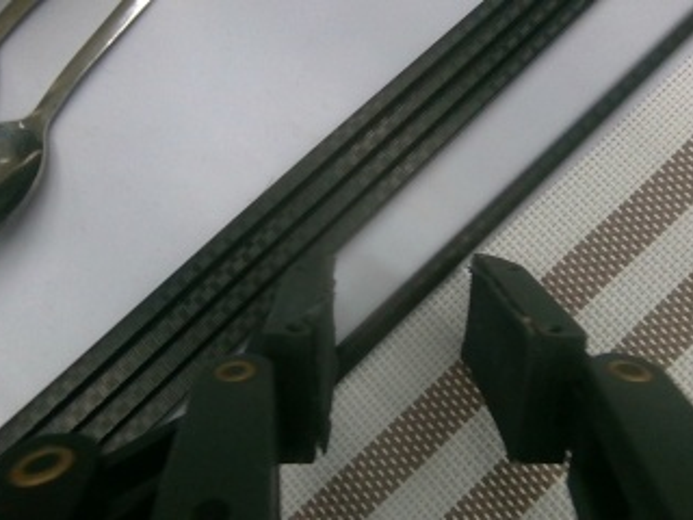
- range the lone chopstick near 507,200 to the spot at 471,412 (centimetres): 5.1
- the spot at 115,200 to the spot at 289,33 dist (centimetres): 6.3
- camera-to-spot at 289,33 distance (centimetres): 12.6
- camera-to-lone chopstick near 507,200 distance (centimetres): 11.4
